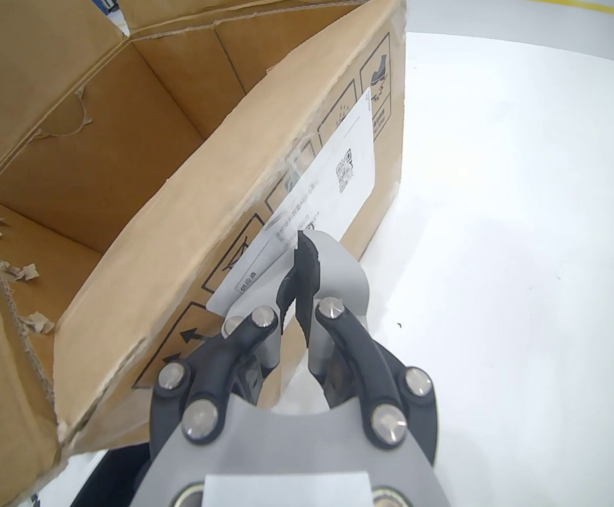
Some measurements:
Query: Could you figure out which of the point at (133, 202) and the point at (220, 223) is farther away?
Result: the point at (133, 202)
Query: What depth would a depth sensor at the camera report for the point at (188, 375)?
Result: 7 centimetres
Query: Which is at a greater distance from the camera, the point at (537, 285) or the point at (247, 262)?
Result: the point at (537, 285)
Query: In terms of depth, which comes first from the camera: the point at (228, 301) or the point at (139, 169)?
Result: the point at (228, 301)
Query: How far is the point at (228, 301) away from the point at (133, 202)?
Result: 30 centimetres
